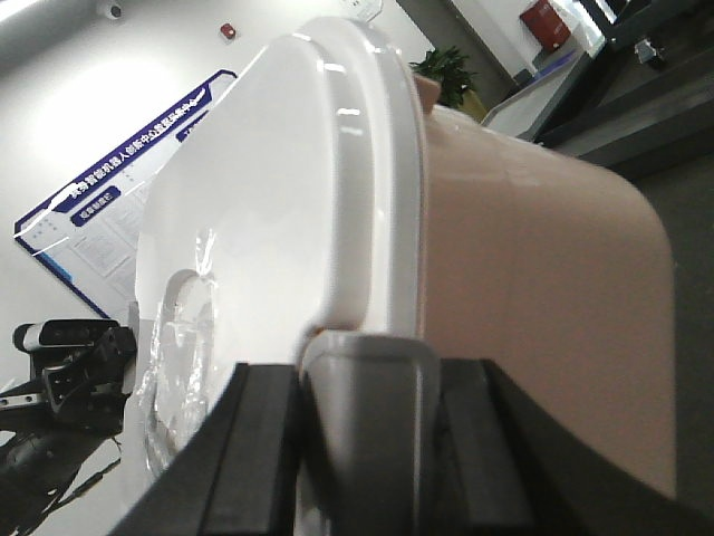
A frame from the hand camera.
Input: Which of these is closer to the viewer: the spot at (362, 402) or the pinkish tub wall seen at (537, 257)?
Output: spot at (362, 402)
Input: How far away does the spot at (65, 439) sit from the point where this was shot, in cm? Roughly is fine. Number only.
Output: 45
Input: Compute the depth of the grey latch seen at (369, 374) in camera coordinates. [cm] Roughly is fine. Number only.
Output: 10
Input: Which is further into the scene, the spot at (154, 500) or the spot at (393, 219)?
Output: spot at (393, 219)
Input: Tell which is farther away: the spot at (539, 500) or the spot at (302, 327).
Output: spot at (302, 327)
